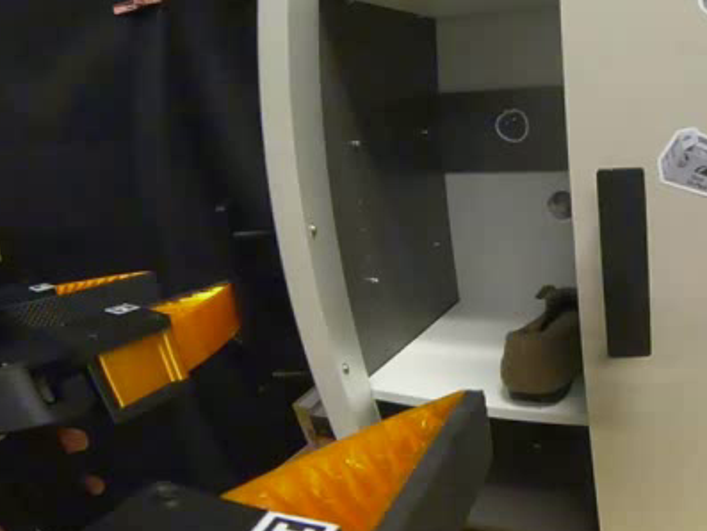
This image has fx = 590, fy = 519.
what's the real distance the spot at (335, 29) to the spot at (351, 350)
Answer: About 35.6 cm
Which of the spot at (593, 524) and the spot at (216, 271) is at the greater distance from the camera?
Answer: The spot at (216, 271)
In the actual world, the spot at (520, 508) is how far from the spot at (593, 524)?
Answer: About 8.9 cm
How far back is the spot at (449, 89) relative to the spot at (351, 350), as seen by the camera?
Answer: About 15.9 cm
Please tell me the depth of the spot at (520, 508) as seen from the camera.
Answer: About 61.6 cm
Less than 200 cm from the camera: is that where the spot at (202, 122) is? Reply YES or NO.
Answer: YES
